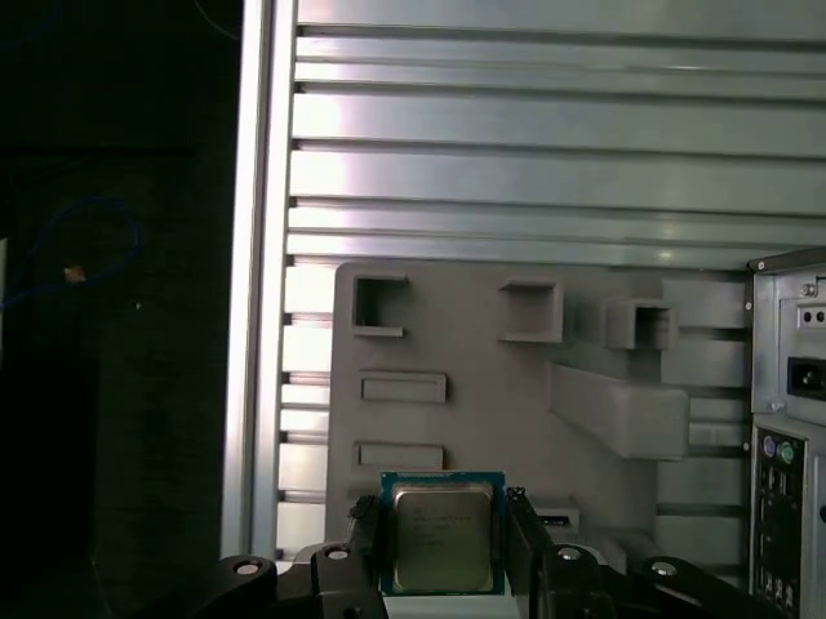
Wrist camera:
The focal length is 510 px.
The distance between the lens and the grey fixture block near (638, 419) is 20 centimetres.
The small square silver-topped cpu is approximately 3 centimetres in width.
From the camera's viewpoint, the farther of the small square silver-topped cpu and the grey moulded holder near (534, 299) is the grey moulded holder.
